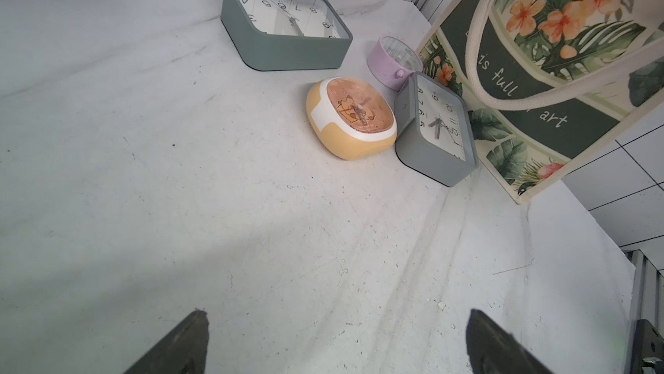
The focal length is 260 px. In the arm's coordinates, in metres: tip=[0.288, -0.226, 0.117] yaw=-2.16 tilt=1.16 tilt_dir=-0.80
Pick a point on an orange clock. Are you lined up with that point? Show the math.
Orange clock: at (352, 117)
Where the gripper would land, going straight down: (262, 348)
Gap right in the picture ~ 0.054 m
Gap up in the picture ~ 0.187 m
Picture right, in the arm's axes = (cos(yaw), sin(yaw)) = (cos(-2.16), sin(-2.16)) = (-0.556, -0.831)
Picture up, in the arm's axes = (-sin(yaw), cos(yaw)) = (0.831, -0.556)
Move = gap right * picture right + gap up * picture up = 0.054 * (-0.556, -0.831) + 0.187 * (0.831, -0.556) = (0.125, -0.149) m
New position = tip + move = (0.288, -0.226) + (0.125, -0.149) = (0.413, -0.375) m
Length of the move = sqrt(0.125**2 + (-0.149)**2) = 0.194 m
Lined up (within 0.02 m)? 0.194 >= 0.02, so no
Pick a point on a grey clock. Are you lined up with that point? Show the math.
Grey clock: at (435, 129)
Where the gripper would land, going straight down: (262, 348)
Gap right in the picture ~ 0.173 m
Gap up in the picture ~ 0.220 m
Picture right, in the arm's axes = (cos(yaw), sin(yaw)) = (cos(-2.16), sin(-2.16)) = (-0.556, -0.831)
Picture up, in the arm's axes = (-sin(yaw), cos(yaw)) = (0.831, -0.556)
Move = gap right * picture right + gap up * picture up = 0.173 * (-0.556, -0.831) + 0.220 * (0.831, -0.556) = (0.087, -0.266) m
New position = tip + move = (0.288, -0.226) + (0.087, -0.266) = (0.375, -0.492) m
Length of the move = sqrt(0.087**2 + (-0.266)**2) = 0.280 m
Lined up (within 0.02 m)? 0.280 >= 0.02, so no
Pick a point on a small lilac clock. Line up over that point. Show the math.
Small lilac clock: at (393, 56)
Where the gripper would land, going straight down: (262, 348)
Gap right in the picture ~ 0.139 m
Gap up in the picture ~ 0.360 m
Picture right, in the arm's axes = (cos(yaw), sin(yaw)) = (cos(-2.16), sin(-2.16)) = (-0.556, -0.831)
Picture up, in the arm's axes = (-sin(yaw), cos(yaw)) = (0.831, -0.556)
Move = gap right * picture right + gap up * picture up = 0.139 * (-0.556, -0.831) + 0.360 * (0.831, -0.556) = (0.222, -0.316) m
New position = tip + move = (0.288, -0.226) + (0.222, -0.316) = (0.510, -0.542) m
Length of the move = sqrt(0.222**2 + (-0.316)**2) = 0.386 m
Lined up to begin with (within 0.02 m)? 0.386 >= 0.02, so no
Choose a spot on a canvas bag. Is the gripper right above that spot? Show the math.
Canvas bag: at (550, 60)
Where the gripper would land, going straight down: (262, 348)
Gap right in the picture ~ 0.266 m
Gap up in the picture ~ 0.268 m
Picture right, in the arm's axes = (cos(yaw), sin(yaw)) = (cos(-2.16), sin(-2.16)) = (-0.556, -0.831)
Picture up, in the arm's axes = (-sin(yaw), cos(yaw)) = (0.831, -0.556)
Move = gap right * picture right + gap up * picture up = 0.266 * (-0.556, -0.831) + 0.268 * (0.831, -0.556) = (0.075, -0.370) m
New position = tip + move = (0.288, -0.226) + (0.075, -0.370) = (0.363, -0.596) m
Length of the move = sqrt(0.075**2 + (-0.370)**2) = 0.378 m
Lined up (within 0.02 m)? 0.378 >= 0.02, so no
